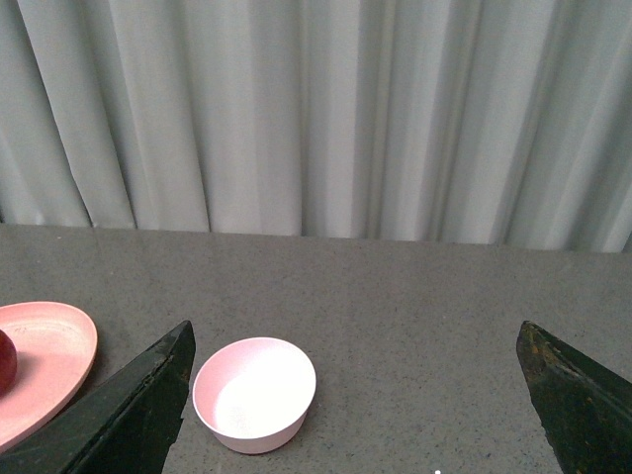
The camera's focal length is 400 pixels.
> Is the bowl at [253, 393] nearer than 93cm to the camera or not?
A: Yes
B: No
A
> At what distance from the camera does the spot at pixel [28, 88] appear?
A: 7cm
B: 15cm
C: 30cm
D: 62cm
D
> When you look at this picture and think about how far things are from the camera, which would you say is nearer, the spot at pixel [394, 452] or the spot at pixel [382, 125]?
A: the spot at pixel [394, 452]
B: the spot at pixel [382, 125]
A
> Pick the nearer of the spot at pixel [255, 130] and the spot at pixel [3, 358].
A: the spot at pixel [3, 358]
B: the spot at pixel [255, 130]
A
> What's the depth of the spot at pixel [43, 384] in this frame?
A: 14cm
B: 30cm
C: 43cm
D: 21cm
C
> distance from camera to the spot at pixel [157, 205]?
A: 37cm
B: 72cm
B
